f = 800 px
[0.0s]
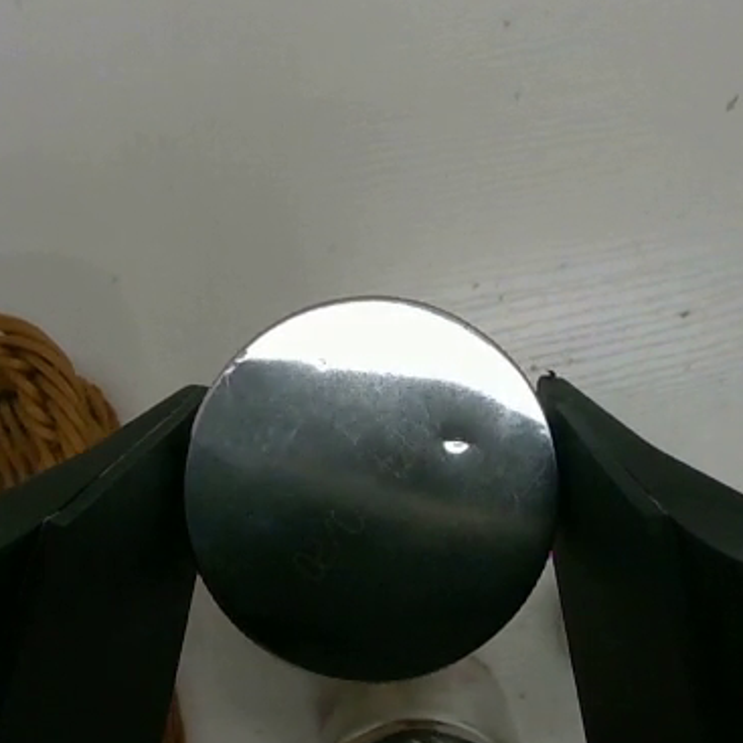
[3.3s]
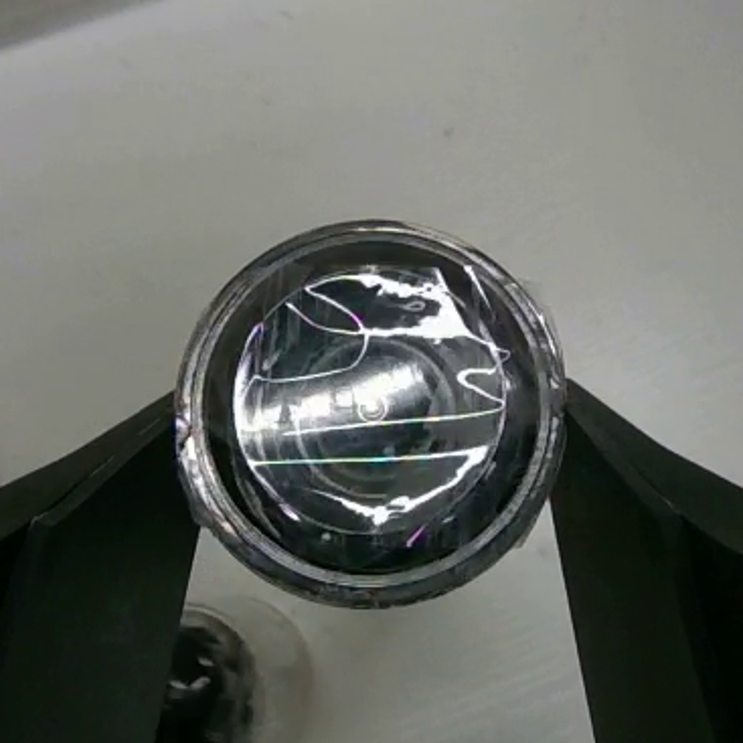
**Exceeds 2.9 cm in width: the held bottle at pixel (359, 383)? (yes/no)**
Yes.

